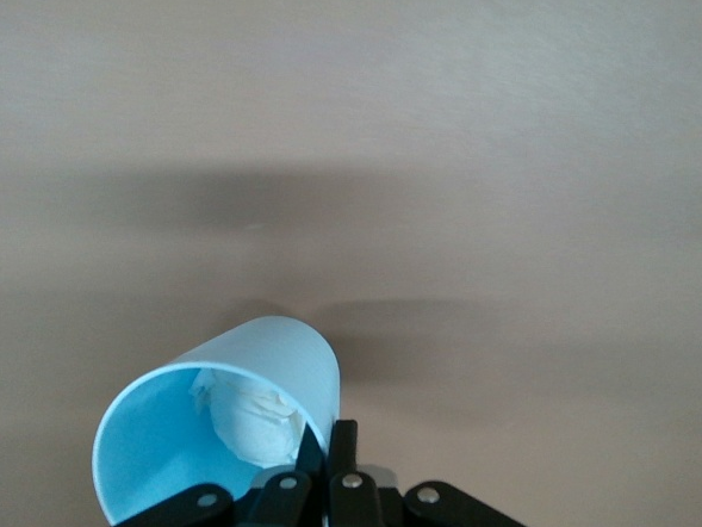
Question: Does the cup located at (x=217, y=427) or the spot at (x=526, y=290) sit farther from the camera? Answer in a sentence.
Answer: Between the cup located at (x=217, y=427) and the spot at (x=526, y=290), the object deeper in the scene is the spot at (x=526, y=290).

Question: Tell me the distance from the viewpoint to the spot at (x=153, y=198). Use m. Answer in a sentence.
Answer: The distance from the camera to the spot at (x=153, y=198) is 0.240 meters.

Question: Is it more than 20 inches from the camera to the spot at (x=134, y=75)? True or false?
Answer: false

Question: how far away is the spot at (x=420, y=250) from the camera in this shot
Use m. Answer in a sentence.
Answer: Measured from the camera, the spot at (x=420, y=250) is 0.235 meters away.

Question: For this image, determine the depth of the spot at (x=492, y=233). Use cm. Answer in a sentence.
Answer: The spot at (x=492, y=233) is at a depth of 23.0 centimeters.

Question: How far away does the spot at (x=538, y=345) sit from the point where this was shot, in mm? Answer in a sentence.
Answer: The spot at (x=538, y=345) is at a depth of 243 millimeters.

